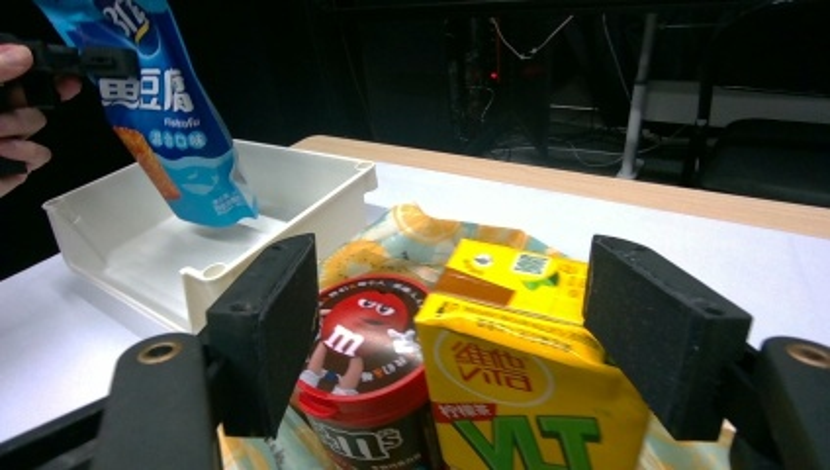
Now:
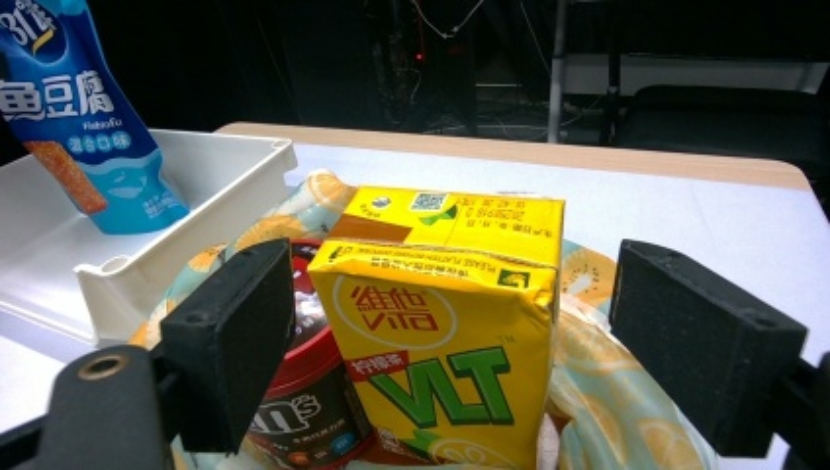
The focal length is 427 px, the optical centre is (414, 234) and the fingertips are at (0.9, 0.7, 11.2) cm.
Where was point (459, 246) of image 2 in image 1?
[563, 317]
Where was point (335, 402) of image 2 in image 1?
[414, 436]
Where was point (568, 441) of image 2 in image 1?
out of view
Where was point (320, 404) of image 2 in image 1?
[402, 438]
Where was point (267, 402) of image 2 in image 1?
[354, 430]
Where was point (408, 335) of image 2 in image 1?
[500, 391]
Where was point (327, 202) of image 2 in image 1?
[410, 232]
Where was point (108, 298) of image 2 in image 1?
[205, 300]
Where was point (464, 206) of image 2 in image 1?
[567, 274]
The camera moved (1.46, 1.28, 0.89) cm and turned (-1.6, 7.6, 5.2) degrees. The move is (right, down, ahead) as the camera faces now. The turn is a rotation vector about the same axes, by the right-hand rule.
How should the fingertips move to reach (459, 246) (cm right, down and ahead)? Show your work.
Same point in image 1: (563, 317)
Lens distortion: small
Corrected for the turn = (563, 317) rotated by (1.6, -7.6, -5.2) degrees = (507, 291)
Shift in x = 507 − 459 = 48 px
Pixels from centre = 507 − 414 = 93 px
Depth = (focal length × move right − pixels from centre × move ahead) / shift = (427 × 1.46 − 93 × 0.89) / 48 = (623.42 − 82.77) / 48 = 540.65 / 48 = 11.3 cm
Right of the camera = (x − centre x) × depth / focal length = (459 − 414) × 11.3 / 427 = 1.2 cm
Down from the camera = (y − centre y) × depth / focal length = (246 − 234) × 11.3 / 427 = 0.3 cm
From the fingertips = (right, down, depth) − fingertips = (1.2, 0.3, 11.3) − (0.9, 0.7, 11.2) = (0.3, -0.4, 0.1) cm
Between the fingers? yes
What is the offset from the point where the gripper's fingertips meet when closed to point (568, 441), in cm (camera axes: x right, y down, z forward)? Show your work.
Same point in image 1: out of view, so can't triangulate
Depth by eye ≈ 16.9 cm
Right of the camera ≈ 6.2 cm
Down from the camera ≈ 8.3 cm
From the fingertips = (right, down, depth) − fingertips = (6.2, 8.3, 16.9) − (0.9, 0.7, 11.2) = (5.3, 7.6, 5.7) cm
Between the fingers? no
